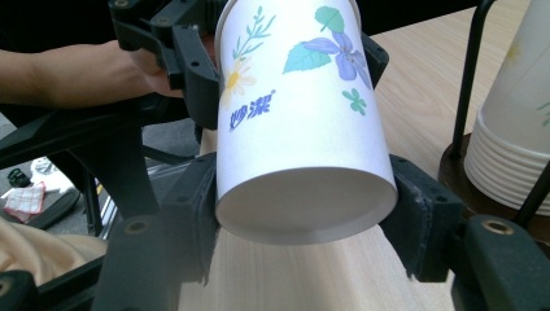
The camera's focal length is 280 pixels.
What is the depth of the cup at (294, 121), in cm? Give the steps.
True size: about 4.0 cm
Opposite edges: (219, 122), (379, 121)
Size in the image = sqrt((379 - 219)^2 + (122 - 121)^2) = 160 px
Depth = focal length * true size / size in the image = 280 * 4.0 / 160 = 7.0 cm
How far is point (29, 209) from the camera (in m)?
1.400
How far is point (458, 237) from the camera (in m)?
0.067
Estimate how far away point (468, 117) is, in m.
0.264
